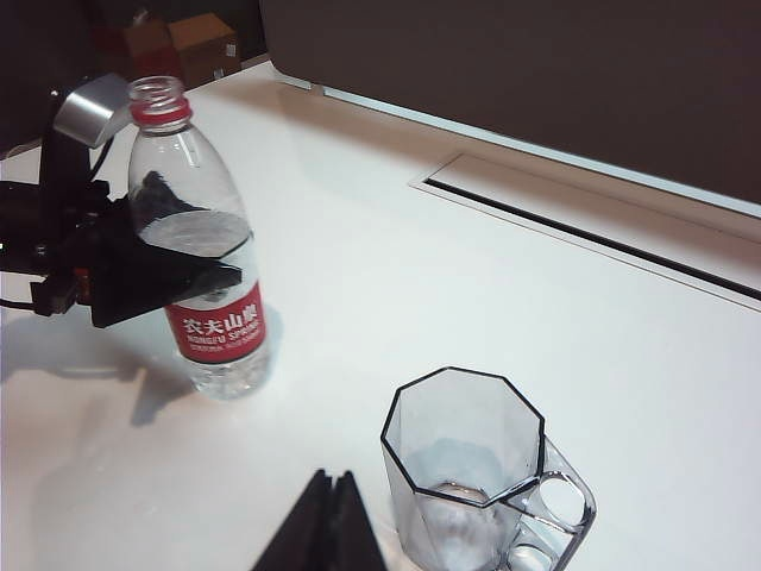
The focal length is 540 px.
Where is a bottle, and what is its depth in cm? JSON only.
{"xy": [186, 205], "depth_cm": 31.6}
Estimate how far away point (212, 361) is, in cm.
38.2
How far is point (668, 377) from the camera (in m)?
0.417
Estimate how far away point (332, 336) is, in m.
0.464
